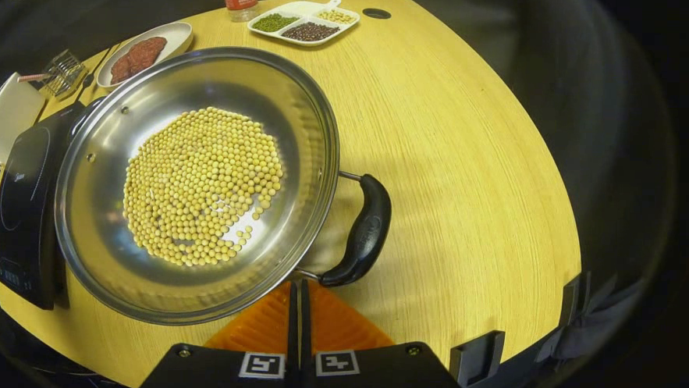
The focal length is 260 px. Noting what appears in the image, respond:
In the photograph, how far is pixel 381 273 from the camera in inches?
7.60

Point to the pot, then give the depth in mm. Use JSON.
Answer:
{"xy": [196, 184], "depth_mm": 196}

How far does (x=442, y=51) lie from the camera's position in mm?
315

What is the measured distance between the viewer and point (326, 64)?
28.3cm

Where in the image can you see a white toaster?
(5,118)

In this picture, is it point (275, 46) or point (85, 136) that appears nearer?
point (85, 136)

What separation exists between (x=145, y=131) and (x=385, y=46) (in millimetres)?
349

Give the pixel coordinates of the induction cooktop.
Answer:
[23,204]

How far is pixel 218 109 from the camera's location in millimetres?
222

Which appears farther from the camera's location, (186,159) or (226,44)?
(226,44)

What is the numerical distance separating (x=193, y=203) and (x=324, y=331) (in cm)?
16.8

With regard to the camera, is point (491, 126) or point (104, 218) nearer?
point (104, 218)

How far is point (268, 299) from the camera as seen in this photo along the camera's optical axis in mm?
117

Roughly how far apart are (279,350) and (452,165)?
0.229m

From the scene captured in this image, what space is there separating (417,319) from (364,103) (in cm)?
24.7

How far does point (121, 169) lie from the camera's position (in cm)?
18.7

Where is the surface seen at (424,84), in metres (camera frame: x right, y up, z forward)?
(0.108, 0.152, 0.278)

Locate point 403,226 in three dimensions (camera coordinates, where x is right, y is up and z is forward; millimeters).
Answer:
(52, -32, 209)

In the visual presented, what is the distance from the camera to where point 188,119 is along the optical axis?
216 millimetres

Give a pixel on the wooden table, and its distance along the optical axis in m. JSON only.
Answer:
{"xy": [456, 153], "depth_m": 0.242}

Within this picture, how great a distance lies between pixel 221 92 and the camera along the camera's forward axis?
0.213 m
